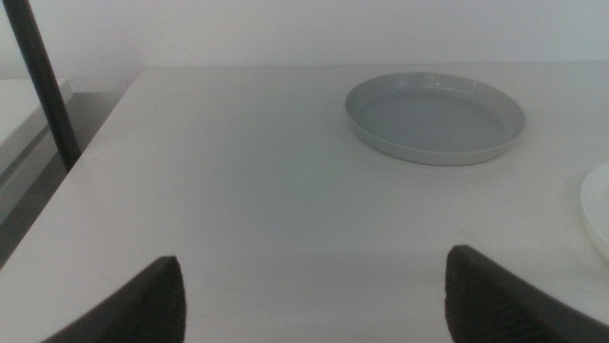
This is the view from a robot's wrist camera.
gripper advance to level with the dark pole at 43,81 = 30.4 centimeters
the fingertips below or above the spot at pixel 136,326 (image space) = Above
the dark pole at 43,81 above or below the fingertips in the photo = Above
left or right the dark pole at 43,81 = Left
